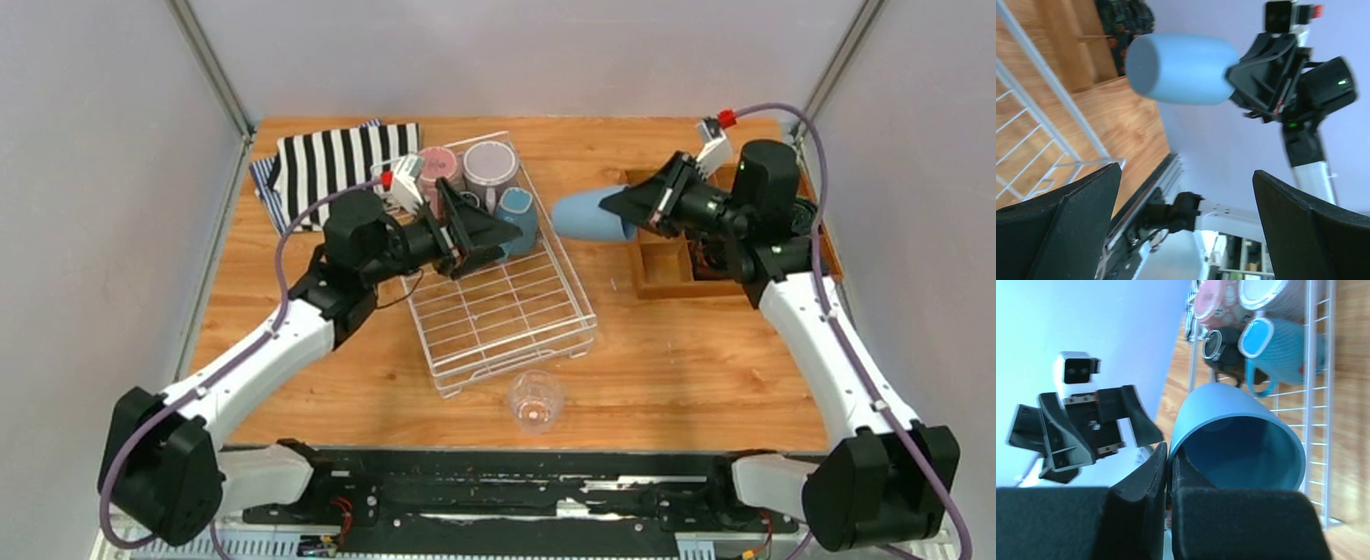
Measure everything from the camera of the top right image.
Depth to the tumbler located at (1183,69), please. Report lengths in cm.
19.7
